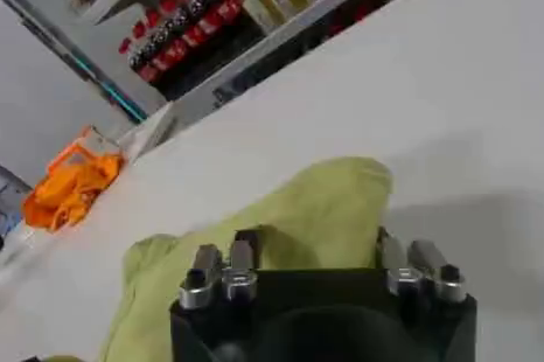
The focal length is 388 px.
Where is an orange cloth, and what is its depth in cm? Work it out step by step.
Location: (69, 189)
Edge pixels: (36, 225), (106, 155)
Size in pixels = √((106 − 36)² + (225 − 155)²) = 99 px
Physical size ≈ 20.9 cm
Depth = focal length × physical size / size in pixels = 388 × 20.9 / 99 = 81.9 cm
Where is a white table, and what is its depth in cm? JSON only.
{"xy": [507, 107], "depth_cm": 23.9}
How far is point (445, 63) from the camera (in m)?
0.315
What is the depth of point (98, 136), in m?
0.910
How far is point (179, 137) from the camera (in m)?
0.667
